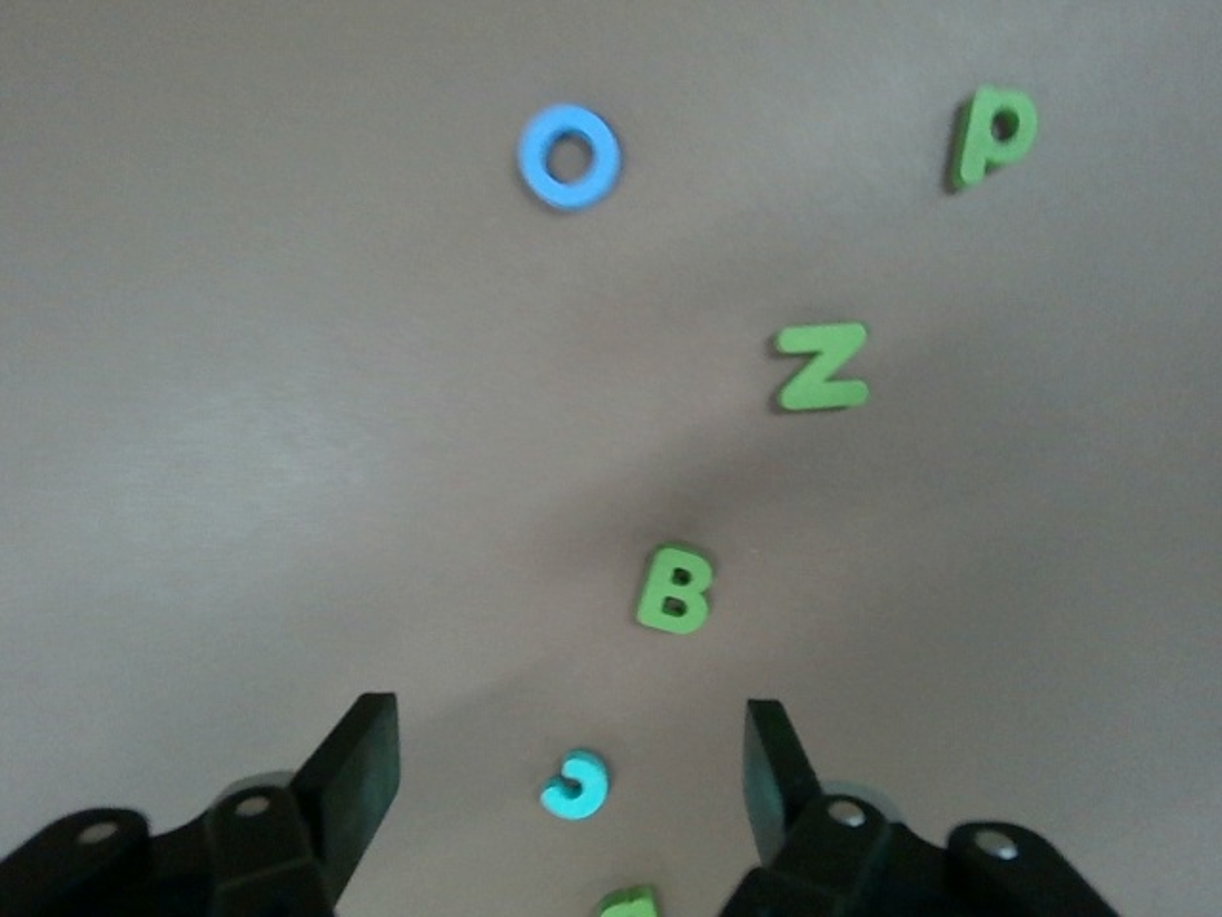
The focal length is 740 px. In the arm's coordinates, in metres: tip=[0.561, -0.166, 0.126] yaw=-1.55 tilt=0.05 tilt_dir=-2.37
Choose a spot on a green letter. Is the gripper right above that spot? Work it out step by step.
Green letter: at (673, 606)
Spot straight below the gripper: (578, 589)
Gap right in the image ≈ 0.037 m
Gap up in the image ≈ -0.009 m
Image right, in the arm's axes = (cos(yaw), sin(yaw)) = (cos(-1.55), sin(-1.55)) = (0.021, -1.000)
Image up, in the arm's axes = (-sin(yaw), cos(yaw)) = (1.000, 0.021)
Move = gap right × image right + gap up × image up = 0.037 × (0.021, -1.000) + (-0.009) × (1.000, 0.021) = (-0.008, -0.037) m
Goal = tip + move = (0.561, -0.166) + (-0.008, -0.037) = (0.553, -0.203) m
Distance to move = √((-0.008)² + (-0.037)²) = 0.038 m
Lined up (within 0.02 m)? 0.038 ≥ 0.02, so no
